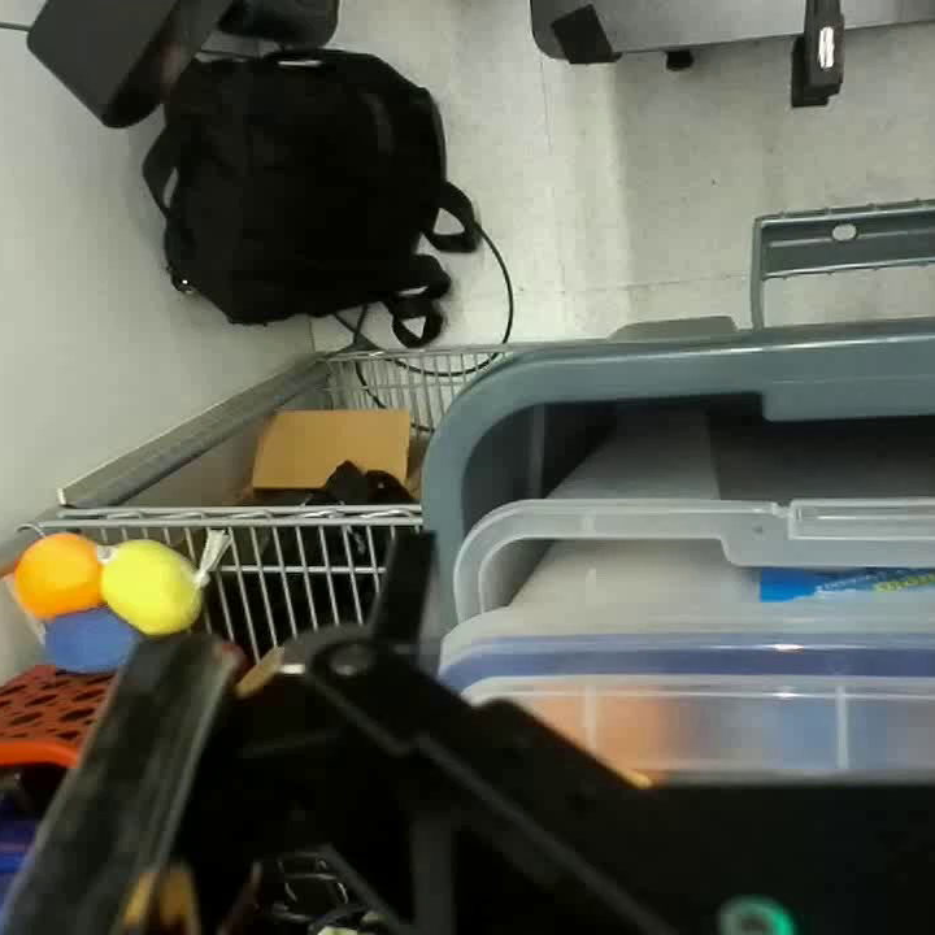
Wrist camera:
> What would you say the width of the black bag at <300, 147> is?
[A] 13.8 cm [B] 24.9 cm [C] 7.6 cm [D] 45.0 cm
[D]
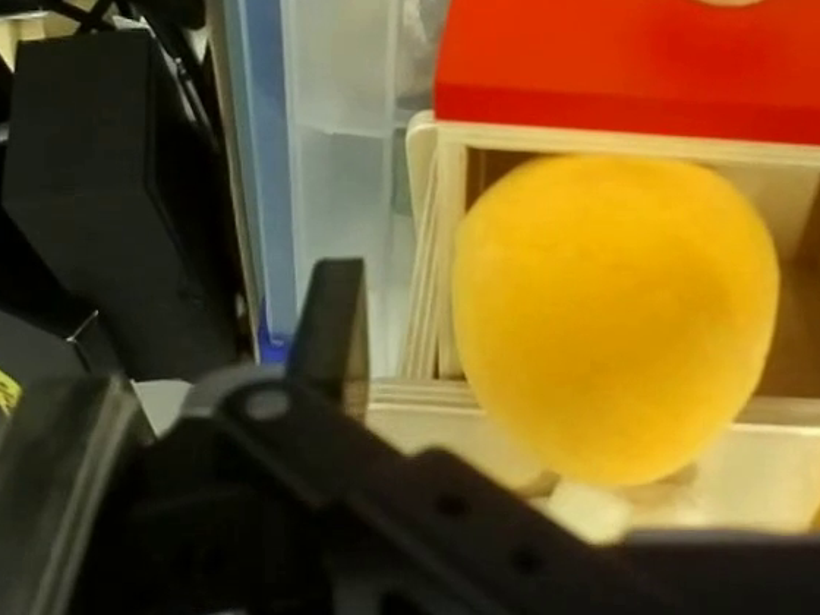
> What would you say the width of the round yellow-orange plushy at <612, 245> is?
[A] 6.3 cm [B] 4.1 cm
[A]
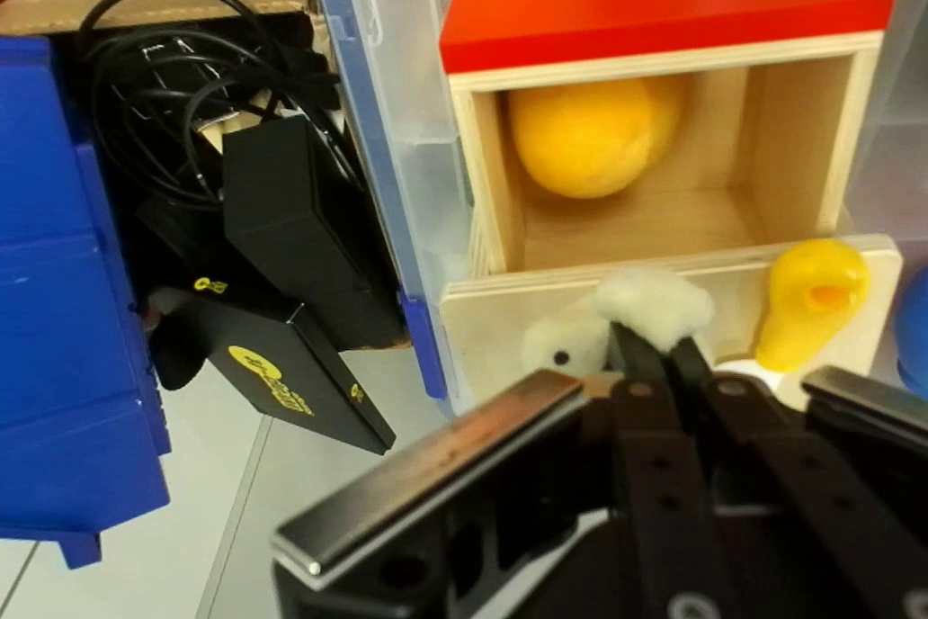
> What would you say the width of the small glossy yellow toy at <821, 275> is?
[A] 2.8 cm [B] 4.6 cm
[A]
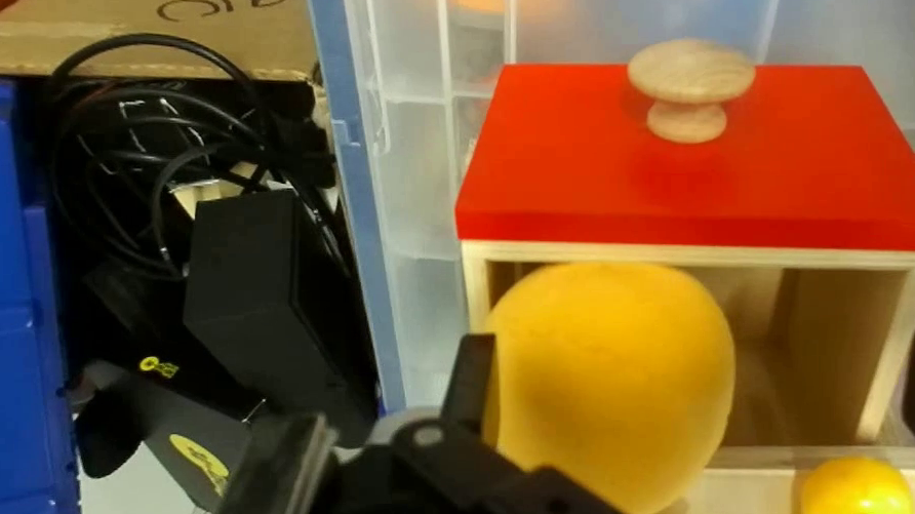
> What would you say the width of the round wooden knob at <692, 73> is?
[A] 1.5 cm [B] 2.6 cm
[B]
